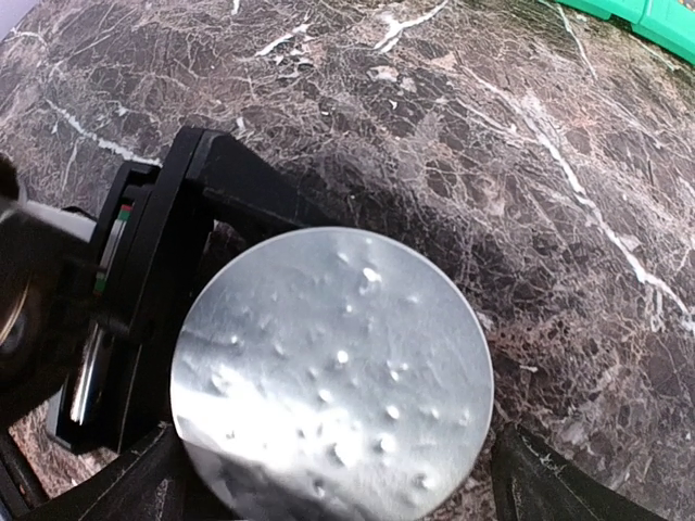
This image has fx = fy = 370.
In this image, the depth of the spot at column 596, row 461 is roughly 0.125 m.
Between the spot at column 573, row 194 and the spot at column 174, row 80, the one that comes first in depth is the spot at column 573, row 194.
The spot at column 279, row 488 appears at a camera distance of 0.079 m.
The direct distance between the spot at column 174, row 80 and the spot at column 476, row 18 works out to 0.196 m.
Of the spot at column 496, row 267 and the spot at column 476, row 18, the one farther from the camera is the spot at column 476, row 18.
